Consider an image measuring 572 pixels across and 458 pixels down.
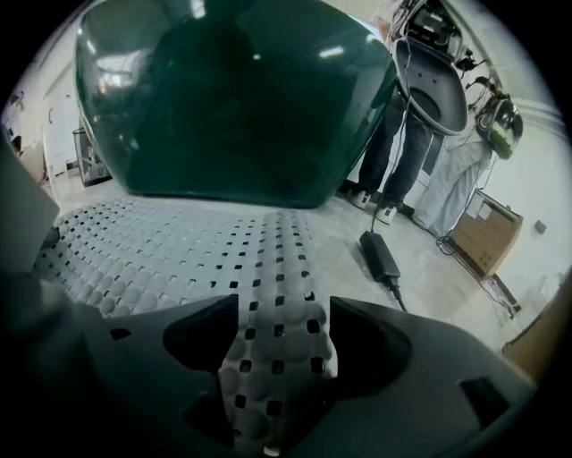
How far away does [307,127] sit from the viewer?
23.9 cm

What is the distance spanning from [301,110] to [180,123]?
0.785 ft

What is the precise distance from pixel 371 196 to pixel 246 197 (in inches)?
24.49

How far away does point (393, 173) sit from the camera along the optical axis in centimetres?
50.0

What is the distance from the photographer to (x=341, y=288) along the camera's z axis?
7.21 inches

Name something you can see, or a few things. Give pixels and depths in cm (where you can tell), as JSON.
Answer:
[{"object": "mat", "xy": [161, 241]}, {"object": "black power adapter", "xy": [380, 254], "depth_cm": 21.9}, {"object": "tub", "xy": [233, 97]}]

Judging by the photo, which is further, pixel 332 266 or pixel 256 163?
pixel 256 163

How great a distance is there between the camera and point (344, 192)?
785 mm

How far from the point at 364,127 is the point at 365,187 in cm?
38.3

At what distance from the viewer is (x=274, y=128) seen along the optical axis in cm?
23.0

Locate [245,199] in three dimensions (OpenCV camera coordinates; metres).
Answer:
(-0.102, -0.083, 0.341)

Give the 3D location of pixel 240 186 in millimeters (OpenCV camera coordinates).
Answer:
(-105, -108, 308)

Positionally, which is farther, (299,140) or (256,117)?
(299,140)

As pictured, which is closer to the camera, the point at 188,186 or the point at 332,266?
the point at 332,266

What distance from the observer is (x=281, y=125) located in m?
0.229

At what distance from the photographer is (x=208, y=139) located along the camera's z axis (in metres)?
0.218

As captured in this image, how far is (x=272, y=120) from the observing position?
0.716 ft

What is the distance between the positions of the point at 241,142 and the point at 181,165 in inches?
5.65
